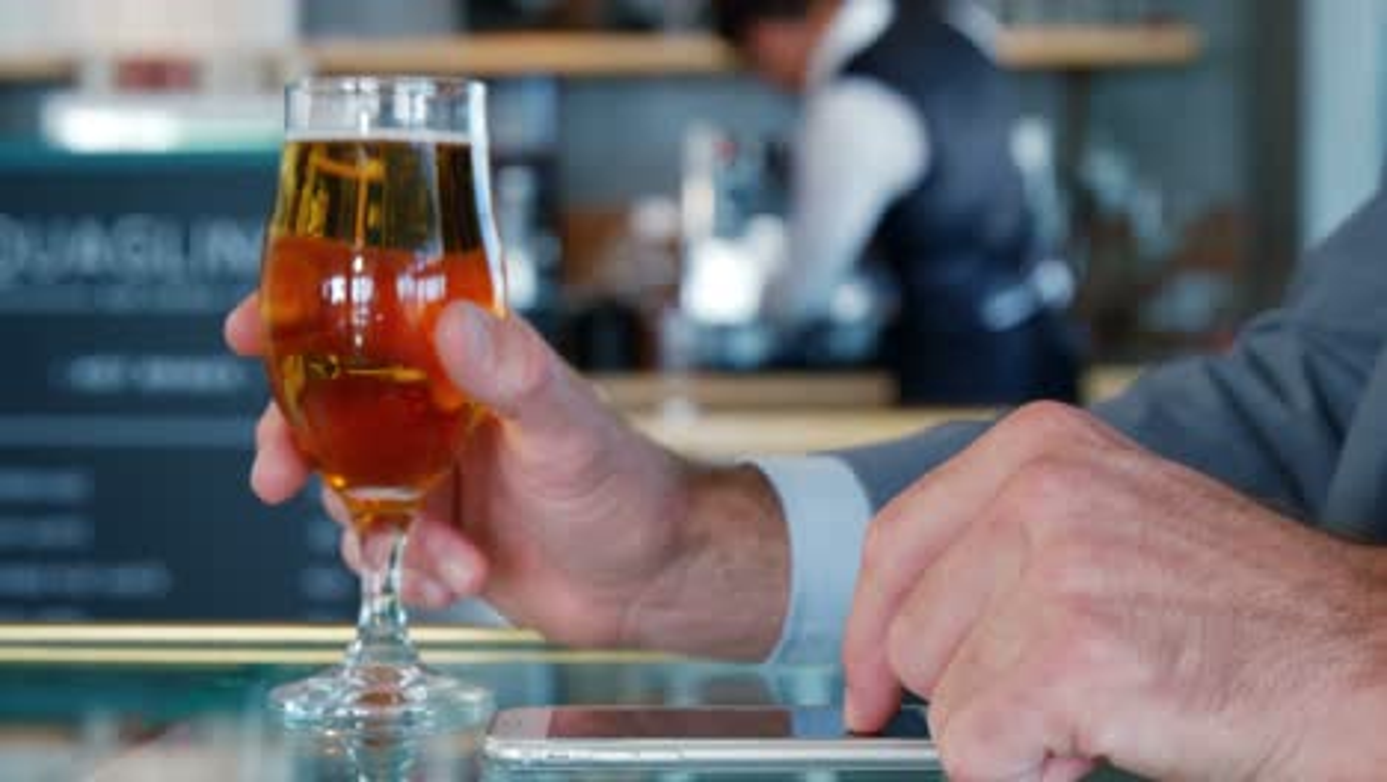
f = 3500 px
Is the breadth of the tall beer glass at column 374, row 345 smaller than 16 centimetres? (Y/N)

Y

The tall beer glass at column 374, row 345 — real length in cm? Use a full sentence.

Taking its longest dimension, the tall beer glass at column 374, row 345 measures about 18.9 centimetres.

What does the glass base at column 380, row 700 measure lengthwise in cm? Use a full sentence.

The length of the glass base at column 380, row 700 is about 6.1 centimetres.

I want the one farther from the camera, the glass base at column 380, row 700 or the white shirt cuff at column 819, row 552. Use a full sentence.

Of the glass base at column 380, row 700 and the white shirt cuff at column 819, row 552, the more distant from the viewpoint is the white shirt cuff.

